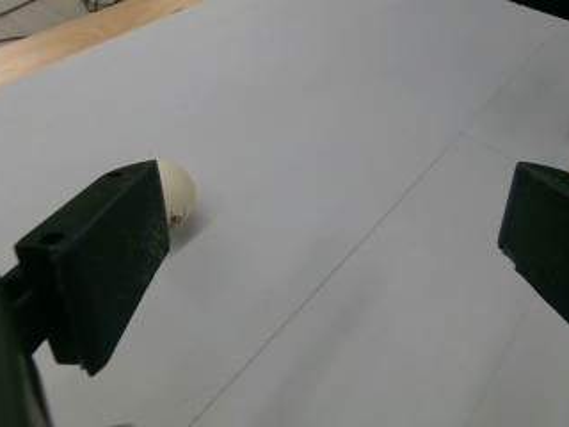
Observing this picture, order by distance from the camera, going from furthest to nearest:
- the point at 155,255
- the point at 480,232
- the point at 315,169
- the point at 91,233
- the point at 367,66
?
1. the point at 367,66
2. the point at 315,169
3. the point at 480,232
4. the point at 155,255
5. the point at 91,233

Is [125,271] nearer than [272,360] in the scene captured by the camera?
Yes

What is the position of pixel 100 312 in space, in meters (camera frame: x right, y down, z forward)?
(-0.033, 0.018, 0.072)

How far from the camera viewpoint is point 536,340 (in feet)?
0.607

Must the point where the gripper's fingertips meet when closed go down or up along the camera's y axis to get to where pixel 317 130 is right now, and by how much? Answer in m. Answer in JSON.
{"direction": "up", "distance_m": 0.056}

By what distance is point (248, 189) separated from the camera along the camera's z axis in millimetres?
247

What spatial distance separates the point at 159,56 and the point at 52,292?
324 mm

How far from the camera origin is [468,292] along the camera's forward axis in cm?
20.2

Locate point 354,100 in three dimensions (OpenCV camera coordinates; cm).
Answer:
(5.6, -9.0, 30.5)

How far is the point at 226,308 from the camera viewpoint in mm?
197

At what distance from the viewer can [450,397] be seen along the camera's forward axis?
0.169m

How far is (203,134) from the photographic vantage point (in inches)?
10.99

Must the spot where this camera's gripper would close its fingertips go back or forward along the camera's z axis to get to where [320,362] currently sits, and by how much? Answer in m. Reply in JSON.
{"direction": "forward", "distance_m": 0.073}

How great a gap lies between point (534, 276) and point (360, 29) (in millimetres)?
354

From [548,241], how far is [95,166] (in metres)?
0.259

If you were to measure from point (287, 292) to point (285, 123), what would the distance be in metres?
0.137

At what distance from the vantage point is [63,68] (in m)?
0.333

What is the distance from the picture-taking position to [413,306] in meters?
0.197

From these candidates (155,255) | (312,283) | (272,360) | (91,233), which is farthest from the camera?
(312,283)

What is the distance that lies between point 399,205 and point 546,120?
16.3 cm

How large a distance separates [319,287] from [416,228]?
0.072 meters

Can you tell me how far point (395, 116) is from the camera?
293mm

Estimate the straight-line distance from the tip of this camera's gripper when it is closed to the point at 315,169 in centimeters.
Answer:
15.3

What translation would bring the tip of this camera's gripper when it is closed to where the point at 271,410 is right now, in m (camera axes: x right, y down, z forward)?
(-0.017, 0.090, 0.060)

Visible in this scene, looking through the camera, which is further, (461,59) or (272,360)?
(461,59)

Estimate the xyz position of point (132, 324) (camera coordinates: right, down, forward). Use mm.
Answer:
(-74, 54, 192)

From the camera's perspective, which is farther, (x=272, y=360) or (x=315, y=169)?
(x=315, y=169)
